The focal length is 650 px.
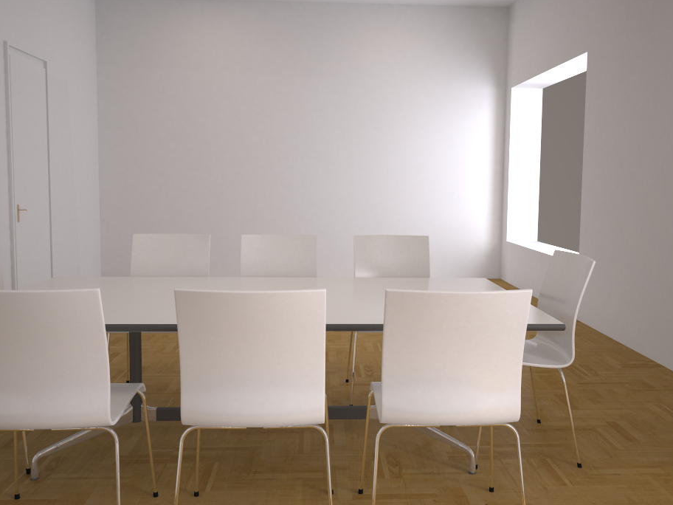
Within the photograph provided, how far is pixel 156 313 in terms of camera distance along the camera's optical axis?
2.68 metres

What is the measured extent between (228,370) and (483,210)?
6.84m

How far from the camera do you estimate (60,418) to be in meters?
2.13

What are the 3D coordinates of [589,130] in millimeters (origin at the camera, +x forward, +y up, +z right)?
(5786, 1095, 2265)

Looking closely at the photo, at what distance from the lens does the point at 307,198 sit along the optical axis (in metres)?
8.43

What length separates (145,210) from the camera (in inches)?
330

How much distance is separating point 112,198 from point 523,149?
5.25m

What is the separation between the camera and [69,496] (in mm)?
2660

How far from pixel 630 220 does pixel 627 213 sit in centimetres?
7

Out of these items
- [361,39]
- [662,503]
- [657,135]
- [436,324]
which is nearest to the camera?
[436,324]

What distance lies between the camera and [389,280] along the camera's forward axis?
11.9ft

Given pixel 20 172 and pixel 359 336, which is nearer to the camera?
pixel 359 336

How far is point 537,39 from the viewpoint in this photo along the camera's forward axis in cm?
715

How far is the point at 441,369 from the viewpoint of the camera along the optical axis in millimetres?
2154

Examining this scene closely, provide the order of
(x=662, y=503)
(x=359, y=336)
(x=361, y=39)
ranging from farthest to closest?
(x=361, y=39)
(x=359, y=336)
(x=662, y=503)

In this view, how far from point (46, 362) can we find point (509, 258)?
6847 mm

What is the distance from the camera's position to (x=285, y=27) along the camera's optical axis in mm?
8189

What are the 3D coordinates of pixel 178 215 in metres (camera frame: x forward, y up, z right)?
(8.40, 0.48, -2.02)

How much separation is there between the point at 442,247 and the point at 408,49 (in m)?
2.59

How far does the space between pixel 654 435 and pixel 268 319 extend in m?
2.31

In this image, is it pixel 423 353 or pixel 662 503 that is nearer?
pixel 423 353

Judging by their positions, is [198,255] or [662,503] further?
[198,255]

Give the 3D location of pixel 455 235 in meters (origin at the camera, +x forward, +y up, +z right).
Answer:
(8.54, 0.23, 1.56)
